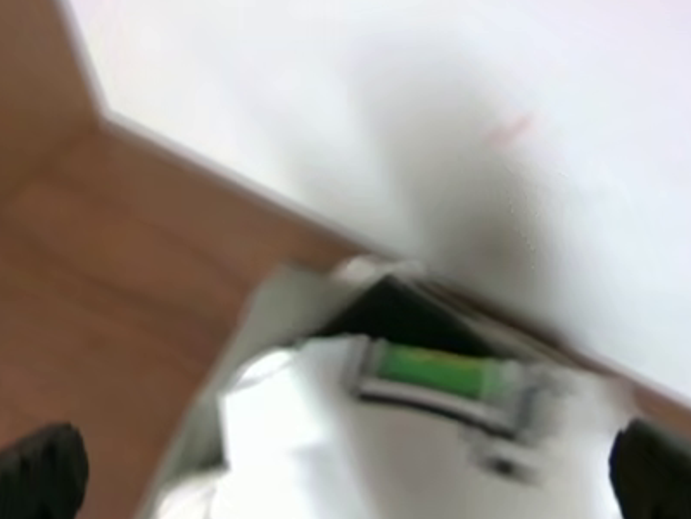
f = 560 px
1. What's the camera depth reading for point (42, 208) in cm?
approx. 49.1cm
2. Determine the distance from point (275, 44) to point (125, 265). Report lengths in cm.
approx. 21.9cm
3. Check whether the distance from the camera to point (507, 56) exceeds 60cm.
no
